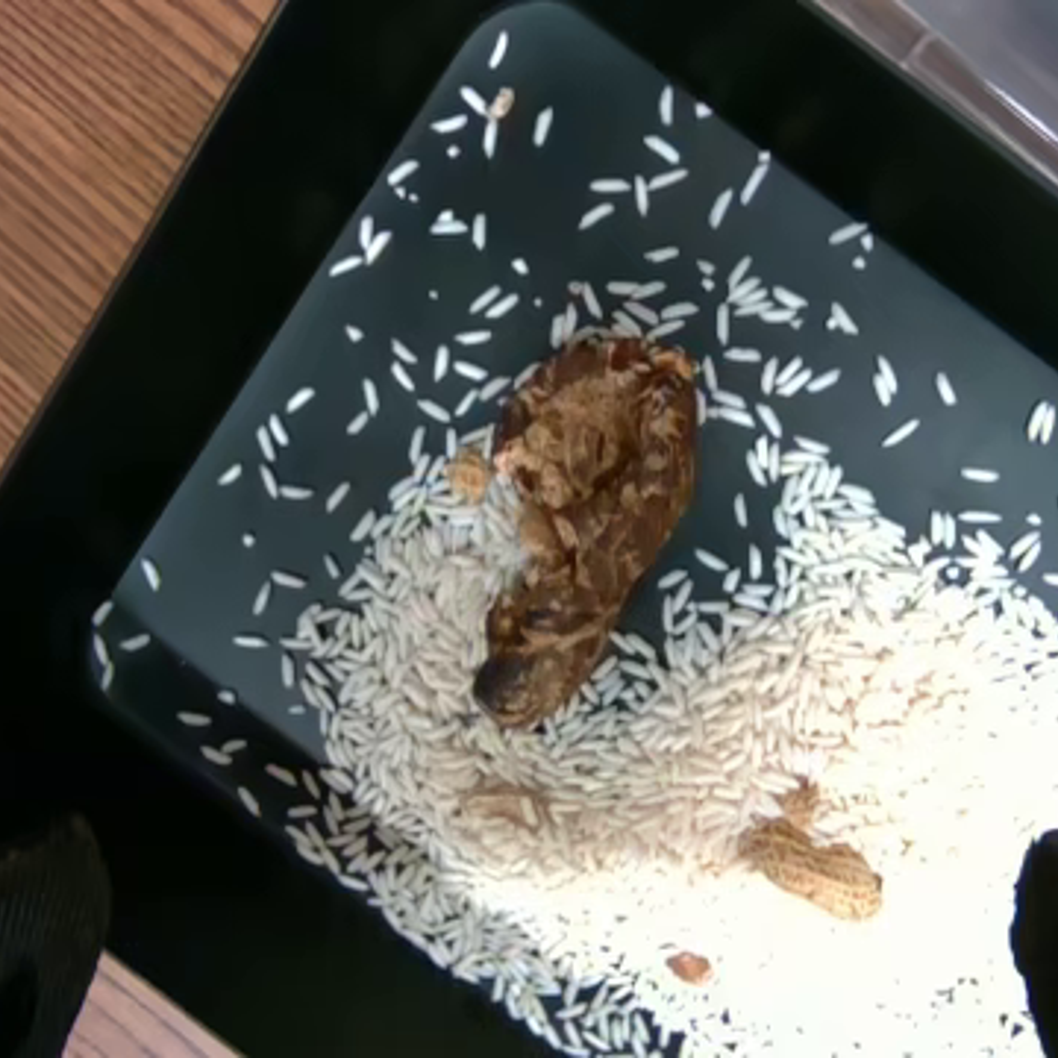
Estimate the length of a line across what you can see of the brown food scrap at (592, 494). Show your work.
Real size ≈ 5.9 cm
Edges: (572, 695), (608, 339)
Size in pixels = √((608 − 572)² + (695 − 339)²) = 358 px
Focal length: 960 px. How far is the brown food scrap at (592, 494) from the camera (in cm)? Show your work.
Depth = focal length × real size ÷ size in pixels = 960 × 5.9 ÷ 358 = 15.8 cm
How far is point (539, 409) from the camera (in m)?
0.158
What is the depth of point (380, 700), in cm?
19.0
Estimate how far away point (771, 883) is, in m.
0.183
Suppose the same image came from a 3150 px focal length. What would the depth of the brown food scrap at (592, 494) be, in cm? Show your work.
Depth = focal length × real size ÷ size in pixels = 3150 × 5.9 ÷ 358 = 51.9 cm
